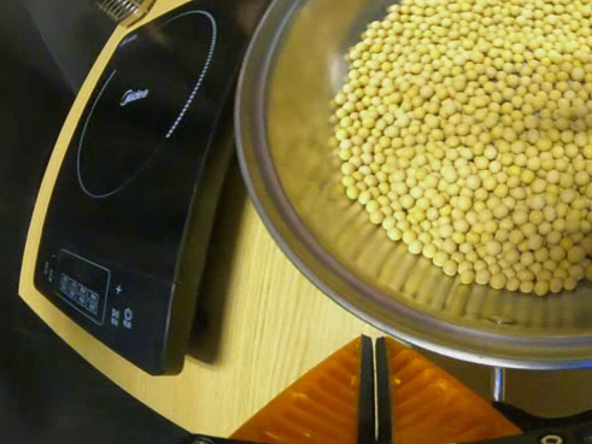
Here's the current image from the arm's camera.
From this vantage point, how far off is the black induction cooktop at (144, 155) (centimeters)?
26.0

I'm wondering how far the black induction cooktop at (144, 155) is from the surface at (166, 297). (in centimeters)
11.8

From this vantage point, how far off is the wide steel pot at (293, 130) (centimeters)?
20.1

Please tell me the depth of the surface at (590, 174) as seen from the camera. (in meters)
0.128

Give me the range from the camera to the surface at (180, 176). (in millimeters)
229

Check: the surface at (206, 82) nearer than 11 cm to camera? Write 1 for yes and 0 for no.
0

